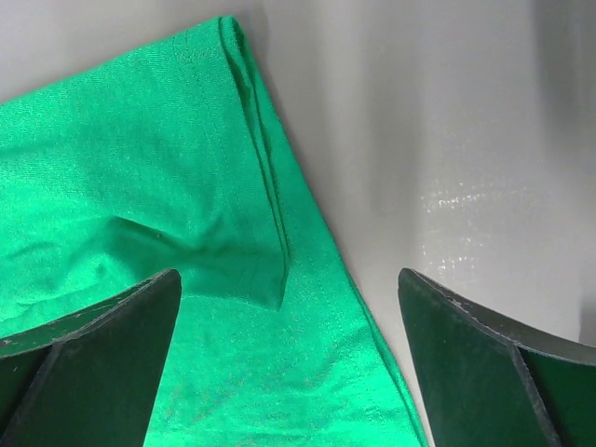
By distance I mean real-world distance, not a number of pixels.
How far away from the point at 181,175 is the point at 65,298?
0.337 ft

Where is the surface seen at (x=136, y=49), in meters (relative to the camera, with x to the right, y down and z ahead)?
(-0.071, -0.077, 0.158)

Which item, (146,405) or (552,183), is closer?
(146,405)

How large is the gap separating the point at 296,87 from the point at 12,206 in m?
0.15

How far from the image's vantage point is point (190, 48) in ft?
0.51

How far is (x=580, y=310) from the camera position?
17.0cm

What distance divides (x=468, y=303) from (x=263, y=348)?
122 mm

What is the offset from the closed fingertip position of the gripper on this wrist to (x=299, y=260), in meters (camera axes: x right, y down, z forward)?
(0.004, -0.004, 0.028)

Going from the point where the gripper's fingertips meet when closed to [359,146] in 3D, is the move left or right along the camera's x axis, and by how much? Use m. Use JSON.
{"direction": "right", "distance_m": 0.031}

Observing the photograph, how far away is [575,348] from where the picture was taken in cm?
7.4

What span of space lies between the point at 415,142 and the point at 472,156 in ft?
0.08

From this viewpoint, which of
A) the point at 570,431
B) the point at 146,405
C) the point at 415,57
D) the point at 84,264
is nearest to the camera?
the point at 570,431

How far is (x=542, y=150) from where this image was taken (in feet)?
0.50

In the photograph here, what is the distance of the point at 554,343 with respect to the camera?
77 mm

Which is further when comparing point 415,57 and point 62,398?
point 415,57

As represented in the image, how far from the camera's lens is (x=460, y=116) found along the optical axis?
0.15m

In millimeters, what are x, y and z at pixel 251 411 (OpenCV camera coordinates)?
(-27, 108, 213)

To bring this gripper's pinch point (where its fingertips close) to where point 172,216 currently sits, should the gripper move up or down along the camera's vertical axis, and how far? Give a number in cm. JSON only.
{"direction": "up", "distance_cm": 2.5}

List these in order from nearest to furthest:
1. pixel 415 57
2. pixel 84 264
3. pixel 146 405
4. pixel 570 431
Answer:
pixel 570 431 < pixel 146 405 < pixel 415 57 < pixel 84 264

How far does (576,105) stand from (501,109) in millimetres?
28

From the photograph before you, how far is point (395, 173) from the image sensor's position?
0.16 metres

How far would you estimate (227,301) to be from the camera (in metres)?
0.19

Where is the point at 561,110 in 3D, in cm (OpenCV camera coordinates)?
(10.7, -4.7, 14.6)

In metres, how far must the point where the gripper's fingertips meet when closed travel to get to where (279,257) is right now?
0.03

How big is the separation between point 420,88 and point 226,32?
3.30 inches

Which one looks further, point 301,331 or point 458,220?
point 301,331

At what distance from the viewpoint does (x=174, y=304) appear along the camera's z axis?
14.1 cm
